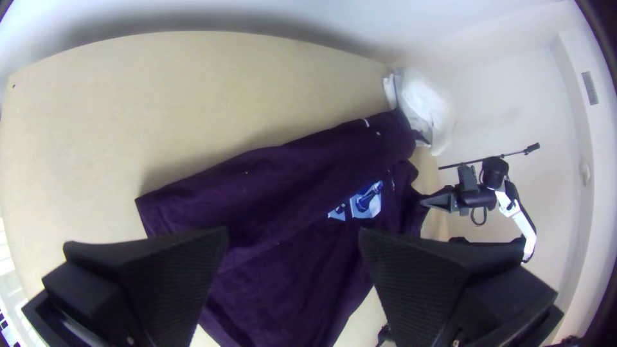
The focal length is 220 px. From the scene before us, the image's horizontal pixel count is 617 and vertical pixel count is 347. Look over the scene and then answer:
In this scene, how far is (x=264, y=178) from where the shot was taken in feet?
0.98

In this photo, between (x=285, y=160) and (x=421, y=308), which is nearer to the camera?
(x=421, y=308)

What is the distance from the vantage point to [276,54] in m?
0.37

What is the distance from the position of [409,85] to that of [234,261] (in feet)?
2.00

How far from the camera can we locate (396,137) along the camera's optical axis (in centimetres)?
47.9

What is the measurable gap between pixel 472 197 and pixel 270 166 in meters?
0.45

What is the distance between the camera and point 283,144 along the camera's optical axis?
1.089 feet

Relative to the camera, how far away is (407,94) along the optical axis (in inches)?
20.98

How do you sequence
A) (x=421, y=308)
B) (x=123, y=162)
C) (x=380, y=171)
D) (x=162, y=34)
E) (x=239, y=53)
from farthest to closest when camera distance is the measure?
(x=380, y=171), (x=239, y=53), (x=162, y=34), (x=123, y=162), (x=421, y=308)

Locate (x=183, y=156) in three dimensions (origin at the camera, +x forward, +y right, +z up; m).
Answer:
(0.259, -0.140, 0.027)

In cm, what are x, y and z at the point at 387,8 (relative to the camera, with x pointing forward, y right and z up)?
(53.3, 31.8, 57.2)

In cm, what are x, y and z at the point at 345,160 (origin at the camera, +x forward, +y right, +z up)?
(37.7, 9.1, 3.0)

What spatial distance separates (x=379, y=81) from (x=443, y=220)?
61.1 cm

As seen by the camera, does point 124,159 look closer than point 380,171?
Yes

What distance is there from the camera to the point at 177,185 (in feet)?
0.76

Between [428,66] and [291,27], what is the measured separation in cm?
84.0

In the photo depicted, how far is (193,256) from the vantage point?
0.07m

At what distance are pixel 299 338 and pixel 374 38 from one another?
3.309 feet

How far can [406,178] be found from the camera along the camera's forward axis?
509 mm

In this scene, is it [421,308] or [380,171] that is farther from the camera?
[380,171]

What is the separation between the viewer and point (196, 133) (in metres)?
0.27

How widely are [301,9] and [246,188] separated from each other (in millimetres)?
549

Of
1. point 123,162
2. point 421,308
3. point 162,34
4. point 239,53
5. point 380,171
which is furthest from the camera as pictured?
point 380,171
